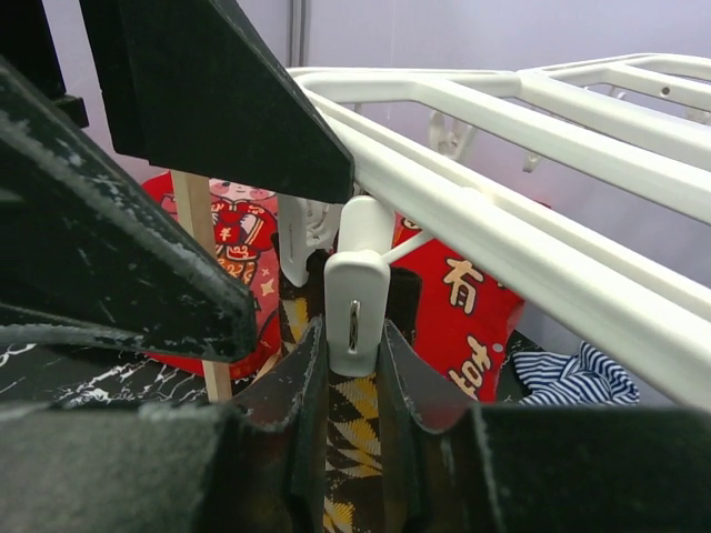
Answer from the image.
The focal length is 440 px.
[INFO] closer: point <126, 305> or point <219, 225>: point <126, 305>
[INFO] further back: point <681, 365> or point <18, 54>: point <18, 54>
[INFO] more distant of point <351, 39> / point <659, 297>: point <351, 39>
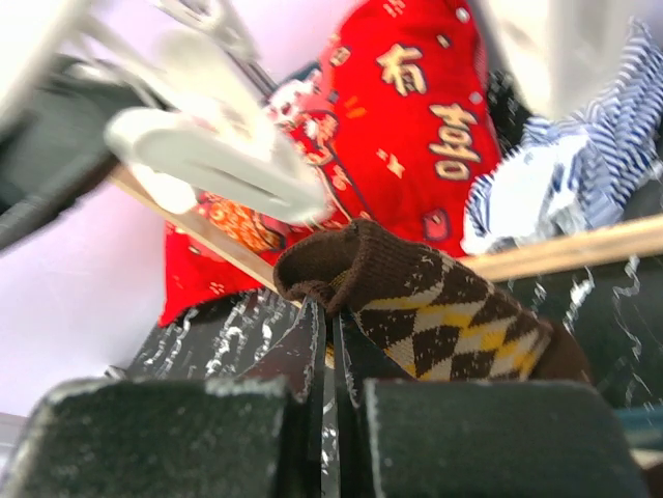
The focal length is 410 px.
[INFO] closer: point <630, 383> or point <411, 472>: point <411, 472>
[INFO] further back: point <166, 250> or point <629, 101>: point <166, 250>
